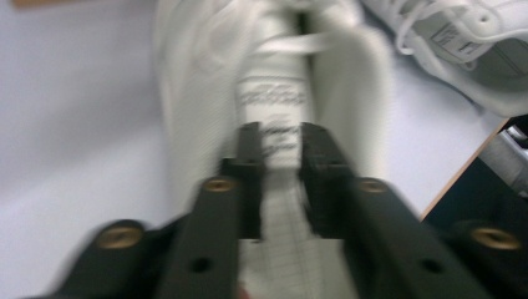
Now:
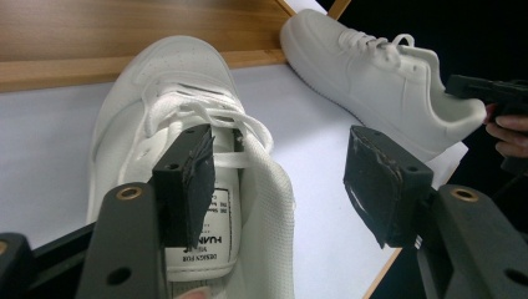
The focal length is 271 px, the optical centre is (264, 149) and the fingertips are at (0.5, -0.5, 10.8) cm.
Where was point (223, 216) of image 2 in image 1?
[299, 107]
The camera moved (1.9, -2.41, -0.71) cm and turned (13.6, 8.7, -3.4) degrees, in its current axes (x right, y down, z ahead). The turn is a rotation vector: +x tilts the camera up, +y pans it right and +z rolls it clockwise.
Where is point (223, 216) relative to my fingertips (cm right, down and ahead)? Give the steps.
Match in image 1: (299, 107)
Lens distortion: small
With the camera's turn undone = (299, 107) rotated by (-13.6, -8.7, 3.4) degrees = (258, 173)
Disparity in y = 173 - 216 = -43 px
Pixels from centre = 173 - 149 = 24 px
Depth = (focal length * move down - pixels from centre * move ahead) / disparity = (271 * (-2.41) - 24 * (-0.71)) / (-43) = (-653.11 - (-17.04)) / (-43) = -636.07 / (-43) = 14.8 cm
Right of the camera = (x - centre x) * depth / focal length = (223 - 264) * 14.8 / 271 = -2.2 cm
Down from the camera = (y - centre y) * depth / focal length = (216 - 149) * 14.8 / 271 = 3.7 cm
From the fingertips = (right, down, depth) - fingertips = (-2.2, 3.7, 14.8) - (0.5, -0.5, 10.8) = (-2.7, 4.2, 4.0) cm
Is that point where the fingertips would close? no
